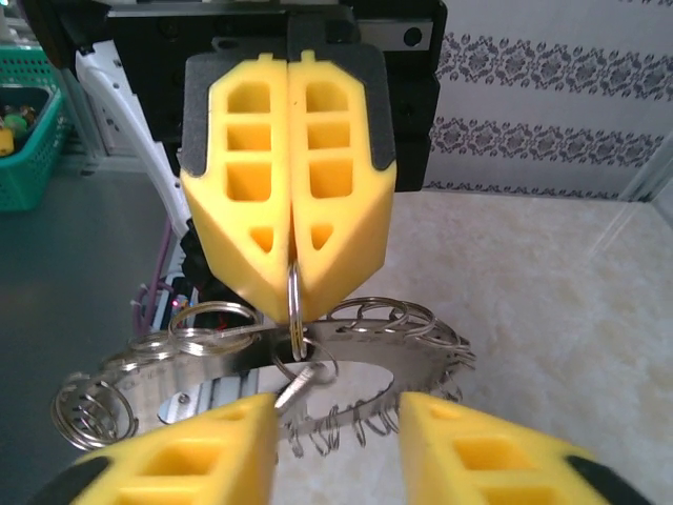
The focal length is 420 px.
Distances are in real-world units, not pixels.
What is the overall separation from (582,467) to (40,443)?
48.1 cm

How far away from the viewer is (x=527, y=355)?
518 millimetres

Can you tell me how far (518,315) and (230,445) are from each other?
0.56 meters

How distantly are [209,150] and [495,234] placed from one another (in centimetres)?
63.8

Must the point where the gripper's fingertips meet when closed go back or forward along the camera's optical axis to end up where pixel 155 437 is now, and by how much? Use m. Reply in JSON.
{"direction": "back", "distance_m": 0.022}

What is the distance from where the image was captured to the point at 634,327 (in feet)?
1.86

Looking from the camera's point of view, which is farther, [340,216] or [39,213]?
[39,213]

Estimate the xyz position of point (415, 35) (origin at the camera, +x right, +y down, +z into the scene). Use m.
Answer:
(0.026, -0.072, 0.133)

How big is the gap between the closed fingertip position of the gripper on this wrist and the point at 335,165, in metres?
0.06

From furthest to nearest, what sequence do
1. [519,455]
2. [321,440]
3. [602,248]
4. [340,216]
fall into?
1. [602,248]
2. [321,440]
3. [340,216]
4. [519,455]

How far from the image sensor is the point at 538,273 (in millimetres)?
618

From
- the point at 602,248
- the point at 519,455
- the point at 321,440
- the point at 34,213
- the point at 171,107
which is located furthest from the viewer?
the point at 602,248

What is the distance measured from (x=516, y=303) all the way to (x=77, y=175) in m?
0.69

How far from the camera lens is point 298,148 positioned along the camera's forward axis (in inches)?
3.83

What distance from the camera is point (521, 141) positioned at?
0.74m

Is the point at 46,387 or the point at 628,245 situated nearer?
the point at 46,387

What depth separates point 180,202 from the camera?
40.0 cm

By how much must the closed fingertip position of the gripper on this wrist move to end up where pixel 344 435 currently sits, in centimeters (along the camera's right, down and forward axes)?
(0.7, 15.0, 33.6)

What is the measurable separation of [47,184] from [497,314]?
0.69m

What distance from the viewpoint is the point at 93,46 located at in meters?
0.38

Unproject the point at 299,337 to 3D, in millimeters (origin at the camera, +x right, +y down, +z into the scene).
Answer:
(-8, 18, 94)

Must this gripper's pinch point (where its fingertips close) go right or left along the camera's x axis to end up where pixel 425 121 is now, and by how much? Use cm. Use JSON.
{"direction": "right", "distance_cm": 3.2}

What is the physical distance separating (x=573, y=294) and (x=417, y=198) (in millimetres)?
280

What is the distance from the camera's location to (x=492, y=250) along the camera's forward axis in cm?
64.0

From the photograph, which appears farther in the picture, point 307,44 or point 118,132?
point 118,132

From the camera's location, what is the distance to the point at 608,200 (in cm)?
84.9

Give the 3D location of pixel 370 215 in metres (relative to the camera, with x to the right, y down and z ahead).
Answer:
(0.008, -0.009, 0.094)
